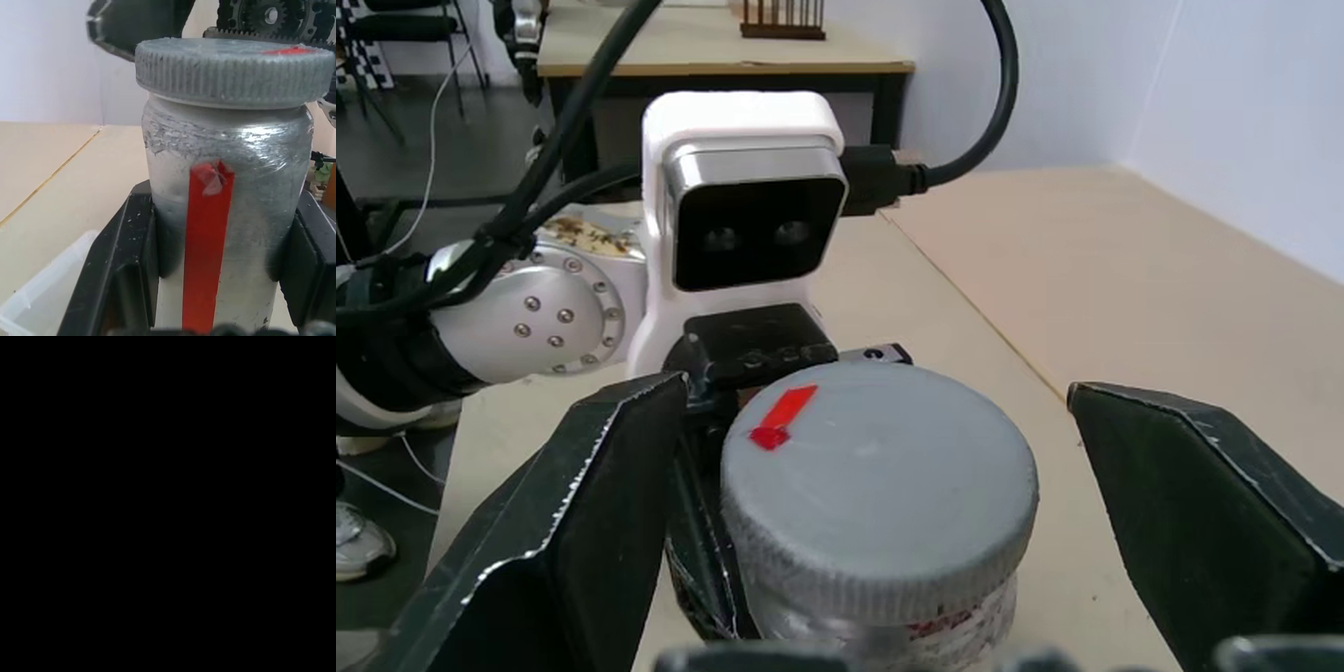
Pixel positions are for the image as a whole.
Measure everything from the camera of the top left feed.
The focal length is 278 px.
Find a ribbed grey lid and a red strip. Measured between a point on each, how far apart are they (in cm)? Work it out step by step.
Ribbed grey lid: at (234, 69), depth ≈ 5.2 cm
Red strip: at (205, 244), depth ≈ 6.4 cm
Gap across the image ≈ 3.7 cm
Depth gap = 6.4 − 5.2 = 1.2 cm
Distance = √(gap across the image² + depth gap²) = √(3.7² + 1.2²) = 3.9 cm
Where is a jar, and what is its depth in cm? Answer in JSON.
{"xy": [224, 210], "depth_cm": 6.0}
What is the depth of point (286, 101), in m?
0.056
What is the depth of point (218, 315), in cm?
7.7
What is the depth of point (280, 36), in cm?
11.5
